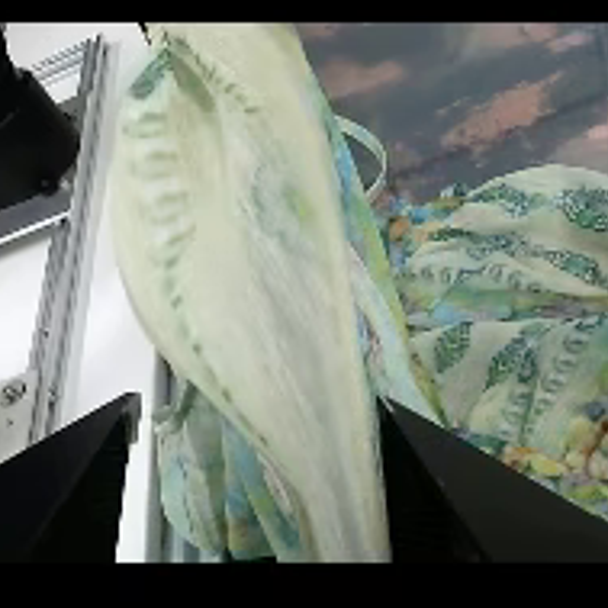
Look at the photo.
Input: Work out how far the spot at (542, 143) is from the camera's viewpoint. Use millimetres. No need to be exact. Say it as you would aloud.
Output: Four hundred ninety-eight millimetres
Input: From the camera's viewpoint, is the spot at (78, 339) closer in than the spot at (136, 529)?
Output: No
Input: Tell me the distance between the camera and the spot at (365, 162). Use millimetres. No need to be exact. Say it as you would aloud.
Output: Five hundred fifty-six millimetres
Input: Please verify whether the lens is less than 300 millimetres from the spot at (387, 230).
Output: No
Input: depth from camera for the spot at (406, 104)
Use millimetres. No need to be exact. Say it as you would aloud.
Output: Five hundred seventy-eight millimetres
